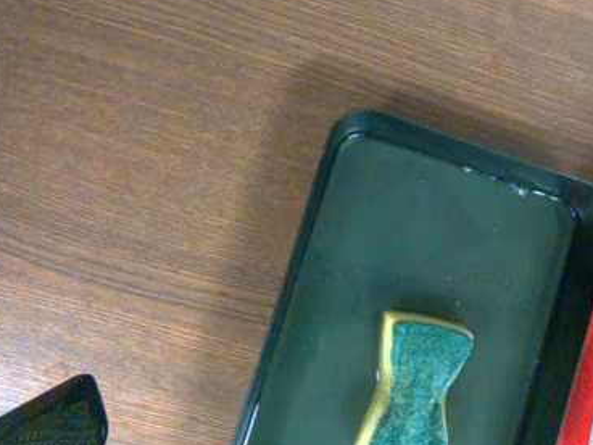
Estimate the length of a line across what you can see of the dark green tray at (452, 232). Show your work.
Actual size: about 18.9 cm
Opposite edges: (279, 302), (568, 394)
Apparent size = sqrt((568 - 279)^2 + (394 - 302)^2) = 303 px
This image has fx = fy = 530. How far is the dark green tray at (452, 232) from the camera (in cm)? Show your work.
Depth = focal length * actual size / apparent size = 530 * 18.9 / 303 = 33.1 cm
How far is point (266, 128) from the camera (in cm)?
34.6
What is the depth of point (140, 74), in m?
0.338
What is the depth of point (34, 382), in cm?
31.8
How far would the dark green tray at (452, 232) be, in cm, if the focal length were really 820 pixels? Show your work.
Depth = focal length * actual size / apparent size = 820 * 18.9 / 303 = 51.1 cm
